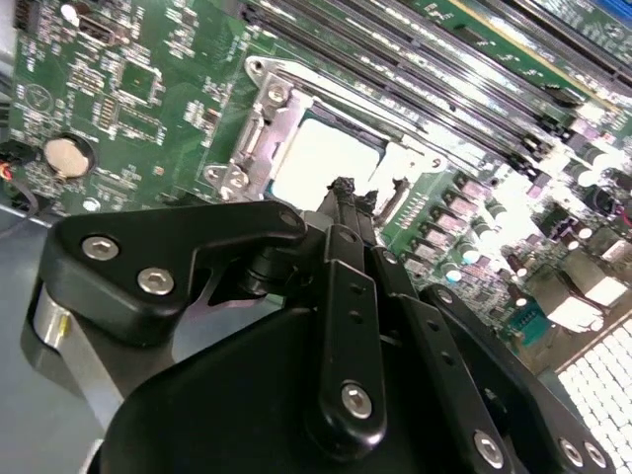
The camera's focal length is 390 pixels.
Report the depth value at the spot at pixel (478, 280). 22.7 centimetres
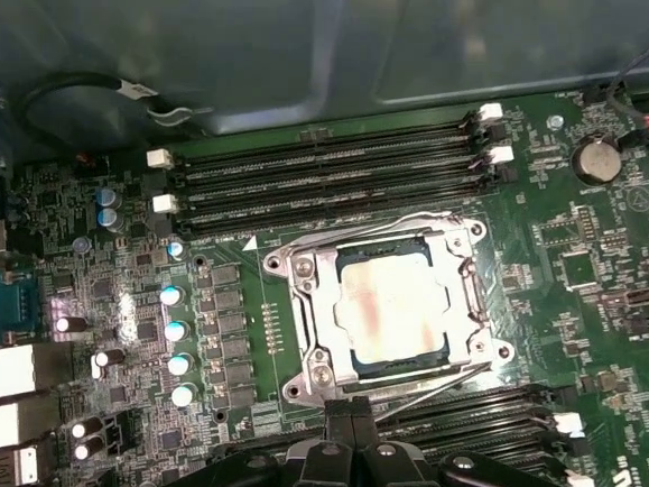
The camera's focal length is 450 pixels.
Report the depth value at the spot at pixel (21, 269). 18.8 centimetres
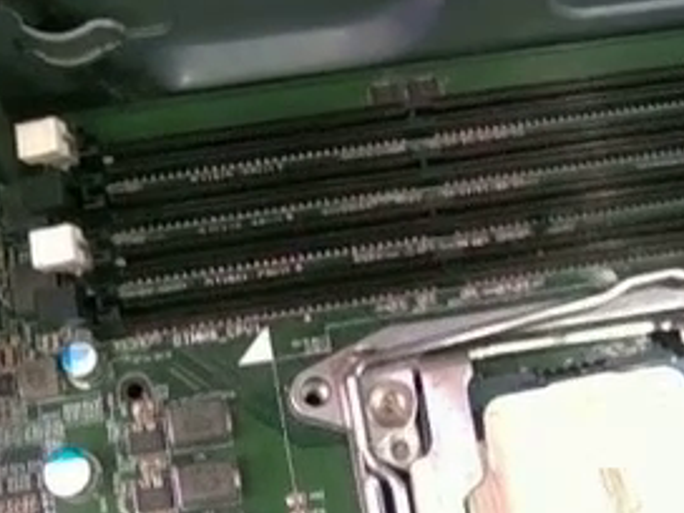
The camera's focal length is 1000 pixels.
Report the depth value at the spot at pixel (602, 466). 17.3 centimetres
